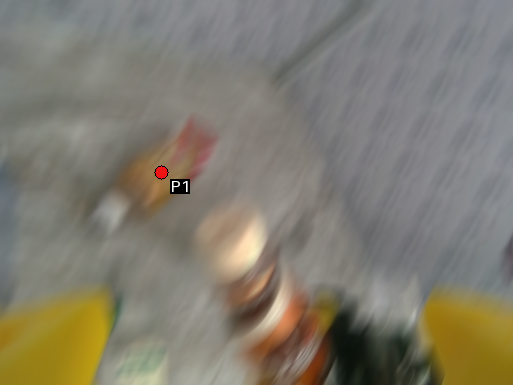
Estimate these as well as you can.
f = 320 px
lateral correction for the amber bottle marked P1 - Left
